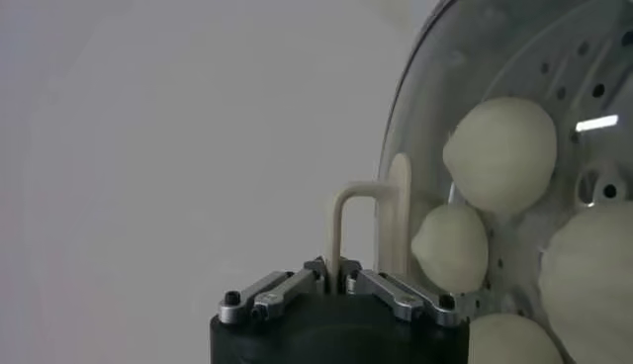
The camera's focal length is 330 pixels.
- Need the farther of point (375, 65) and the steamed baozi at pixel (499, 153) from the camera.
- point (375, 65)
